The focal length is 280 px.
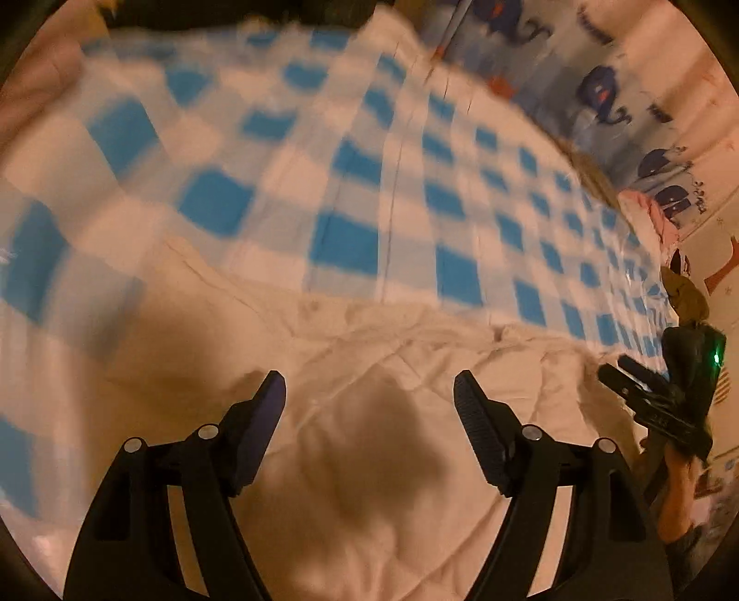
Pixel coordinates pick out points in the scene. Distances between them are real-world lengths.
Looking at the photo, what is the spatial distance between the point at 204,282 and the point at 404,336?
5.01 inches

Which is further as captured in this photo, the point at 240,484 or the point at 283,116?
the point at 283,116

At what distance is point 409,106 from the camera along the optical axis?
333mm

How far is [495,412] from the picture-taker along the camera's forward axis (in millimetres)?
84

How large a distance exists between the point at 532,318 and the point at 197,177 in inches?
13.52

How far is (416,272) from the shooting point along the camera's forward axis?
23.5cm

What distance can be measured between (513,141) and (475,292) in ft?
1.34

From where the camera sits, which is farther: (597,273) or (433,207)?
(597,273)

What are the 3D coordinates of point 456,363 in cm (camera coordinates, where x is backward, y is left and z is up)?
(-17.6, -5.8, -4.0)

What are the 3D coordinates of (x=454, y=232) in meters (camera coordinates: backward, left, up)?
(-0.283, -0.092, 0.073)

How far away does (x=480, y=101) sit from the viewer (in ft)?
1.41

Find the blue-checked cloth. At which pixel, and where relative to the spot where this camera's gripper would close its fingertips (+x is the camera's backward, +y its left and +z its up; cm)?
[350,194], offset (-11.5, 1.5, 13.2)

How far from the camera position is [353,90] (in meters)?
0.28

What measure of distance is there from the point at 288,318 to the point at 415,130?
315 mm

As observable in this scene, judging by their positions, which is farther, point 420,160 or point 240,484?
point 420,160

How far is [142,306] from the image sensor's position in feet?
0.39

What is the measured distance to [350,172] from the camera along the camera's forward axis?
258 millimetres

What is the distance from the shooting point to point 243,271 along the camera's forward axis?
6.77 inches
